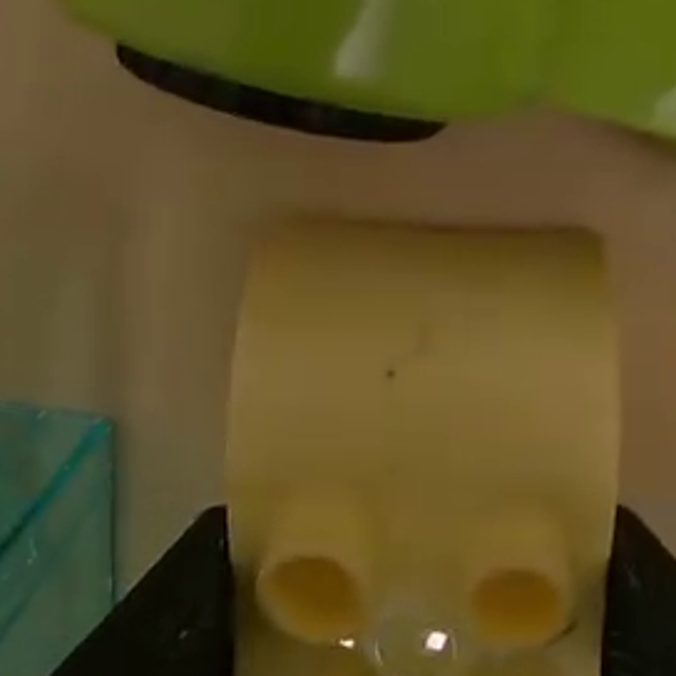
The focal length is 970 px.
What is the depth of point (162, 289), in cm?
9.9
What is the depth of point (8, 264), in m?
0.100
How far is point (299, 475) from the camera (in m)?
0.081
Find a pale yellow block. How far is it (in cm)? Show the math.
Pixel: (423, 411)
Edge pixels: (229, 509), (612, 509)
Apparent size = 612 - 229 = 383 px
True size ≈ 3.2 cm
Depth = focal length × true size / apparent size = 970 × 3.2 / 383 = 8.1 cm
